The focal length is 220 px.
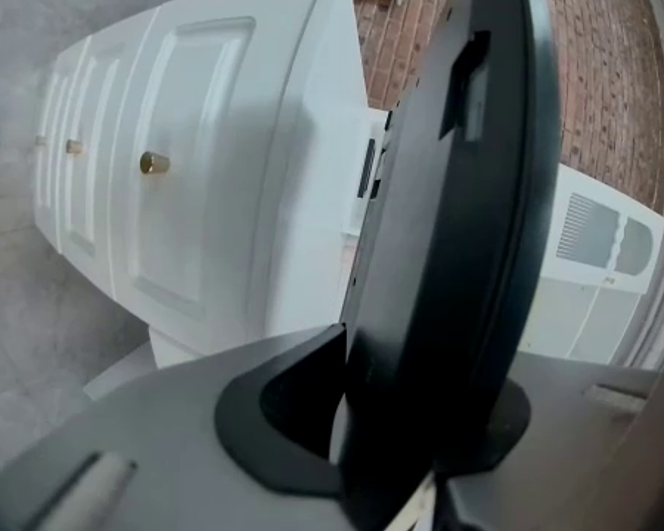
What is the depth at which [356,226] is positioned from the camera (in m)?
0.536

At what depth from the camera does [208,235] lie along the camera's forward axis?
0.607ft

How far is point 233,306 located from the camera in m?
0.201

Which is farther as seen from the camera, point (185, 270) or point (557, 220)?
point (557, 220)

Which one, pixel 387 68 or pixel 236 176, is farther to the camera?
pixel 387 68

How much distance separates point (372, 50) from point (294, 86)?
0.821 meters

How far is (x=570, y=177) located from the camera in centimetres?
33.5

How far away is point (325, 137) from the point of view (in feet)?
0.707

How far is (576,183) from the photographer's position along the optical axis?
0.335 m

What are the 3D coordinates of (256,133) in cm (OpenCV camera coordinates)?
(-6.1, -9.6, 14.9)

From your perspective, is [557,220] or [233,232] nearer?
[233,232]

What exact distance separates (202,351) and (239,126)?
0.225 metres

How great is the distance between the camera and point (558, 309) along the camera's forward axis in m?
0.577

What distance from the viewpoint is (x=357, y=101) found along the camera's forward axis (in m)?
0.306

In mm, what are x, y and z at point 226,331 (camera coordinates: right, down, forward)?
(-101, 64, 213)

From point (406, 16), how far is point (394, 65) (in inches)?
9.67

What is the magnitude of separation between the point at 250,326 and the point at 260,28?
257mm

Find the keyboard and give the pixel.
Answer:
(458,216)
